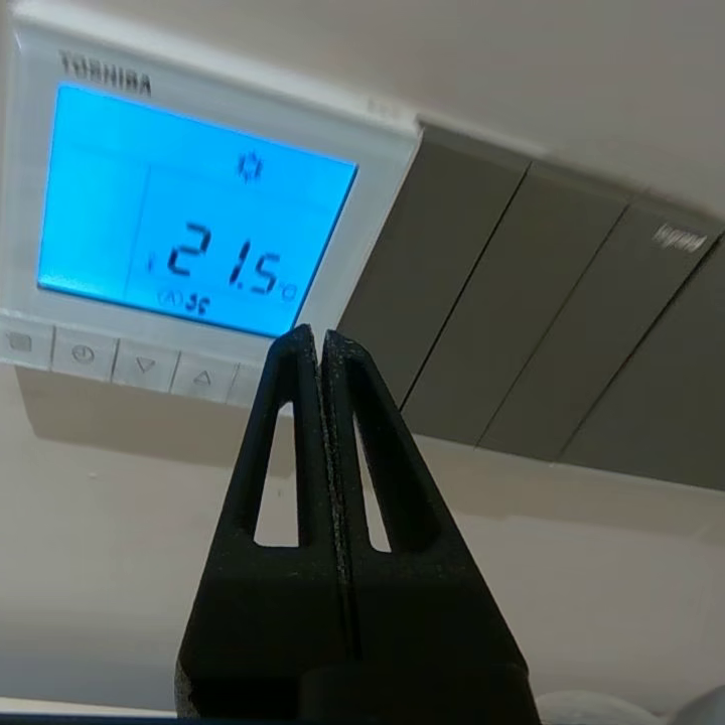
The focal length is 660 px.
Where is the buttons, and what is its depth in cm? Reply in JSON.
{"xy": [144, 366], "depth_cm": 17.6}
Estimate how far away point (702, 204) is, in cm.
17.0
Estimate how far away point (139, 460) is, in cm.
22.3
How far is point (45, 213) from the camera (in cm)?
14.8
